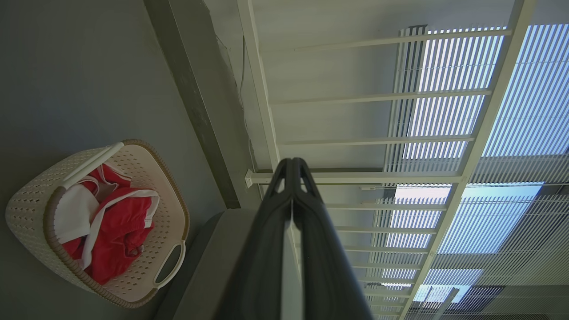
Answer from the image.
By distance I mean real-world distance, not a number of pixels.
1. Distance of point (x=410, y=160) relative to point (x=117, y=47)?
1144 mm.
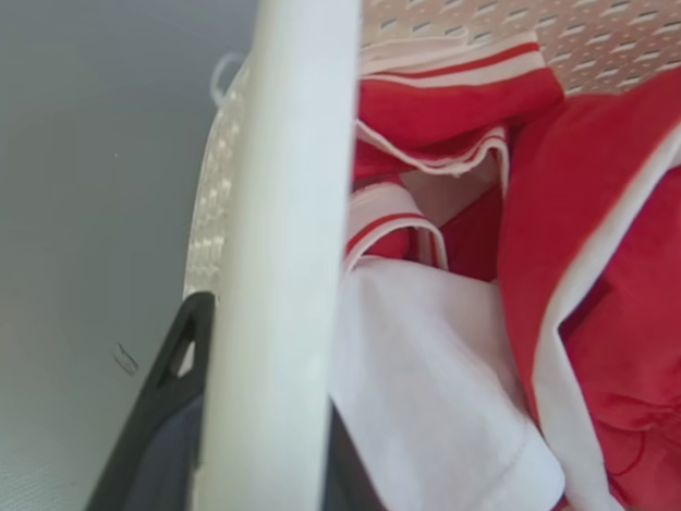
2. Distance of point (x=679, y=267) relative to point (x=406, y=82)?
96 mm.
